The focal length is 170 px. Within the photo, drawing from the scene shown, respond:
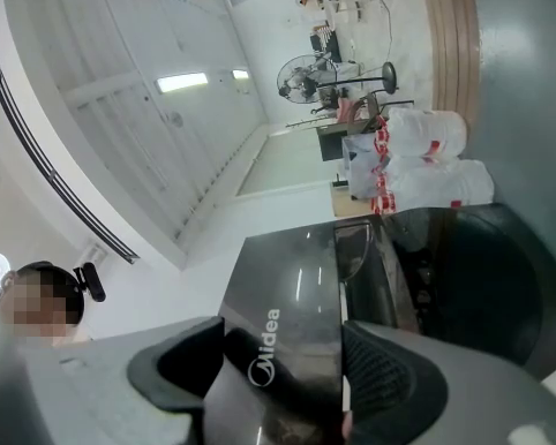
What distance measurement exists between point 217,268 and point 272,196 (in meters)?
1.148

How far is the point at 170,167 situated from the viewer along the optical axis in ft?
6.768

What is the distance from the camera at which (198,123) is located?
104.98 inches

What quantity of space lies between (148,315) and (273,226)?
1.659 meters

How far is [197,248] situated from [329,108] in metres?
5.097

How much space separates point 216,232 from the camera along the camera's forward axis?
208.8 centimetres

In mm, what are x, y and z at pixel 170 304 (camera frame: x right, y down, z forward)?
(-1080, 803, 1467)

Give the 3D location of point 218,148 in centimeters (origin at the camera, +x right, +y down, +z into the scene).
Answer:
(-115.5, -146.0, 320.5)

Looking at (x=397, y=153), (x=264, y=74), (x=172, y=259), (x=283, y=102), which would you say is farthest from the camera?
(x=283, y=102)

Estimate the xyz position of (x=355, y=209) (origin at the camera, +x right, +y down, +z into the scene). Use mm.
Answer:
(762, -137, 1624)

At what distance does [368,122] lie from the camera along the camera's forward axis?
1.618 m

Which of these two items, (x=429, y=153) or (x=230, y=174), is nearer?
(x=429, y=153)

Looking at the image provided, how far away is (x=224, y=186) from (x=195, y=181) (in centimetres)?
52.7

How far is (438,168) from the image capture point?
1.880ft

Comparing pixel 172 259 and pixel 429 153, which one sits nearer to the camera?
pixel 429 153

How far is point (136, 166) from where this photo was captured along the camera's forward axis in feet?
5.216

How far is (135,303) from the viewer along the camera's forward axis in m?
1.602

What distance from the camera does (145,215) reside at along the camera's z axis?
1.449 m

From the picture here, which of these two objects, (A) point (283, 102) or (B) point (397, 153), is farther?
(A) point (283, 102)

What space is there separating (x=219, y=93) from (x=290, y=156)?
82.78 inches

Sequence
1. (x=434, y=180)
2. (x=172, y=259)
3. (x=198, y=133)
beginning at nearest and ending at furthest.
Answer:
(x=434, y=180)
(x=172, y=259)
(x=198, y=133)

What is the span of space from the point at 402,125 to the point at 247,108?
4947mm

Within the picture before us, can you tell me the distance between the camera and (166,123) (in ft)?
6.560
